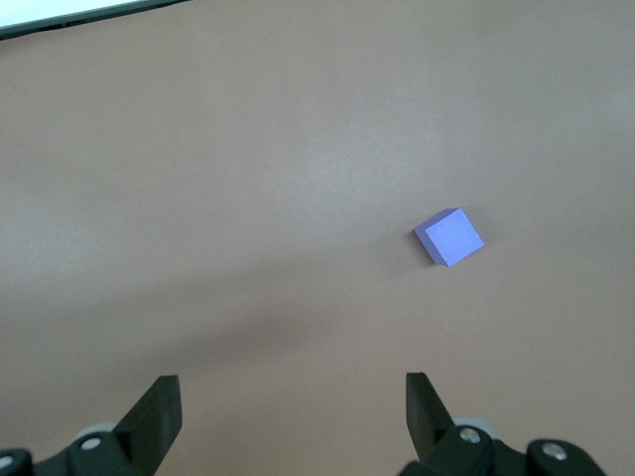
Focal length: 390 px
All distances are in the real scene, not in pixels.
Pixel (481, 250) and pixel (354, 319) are 8.7 inches apart.
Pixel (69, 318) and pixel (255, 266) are 11.4 inches apart.
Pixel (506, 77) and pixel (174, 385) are 24.4 inches apart.
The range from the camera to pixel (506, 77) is 22.5 inches.
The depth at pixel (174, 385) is 5.8 inches.
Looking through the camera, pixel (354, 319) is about 23.1 inches away.
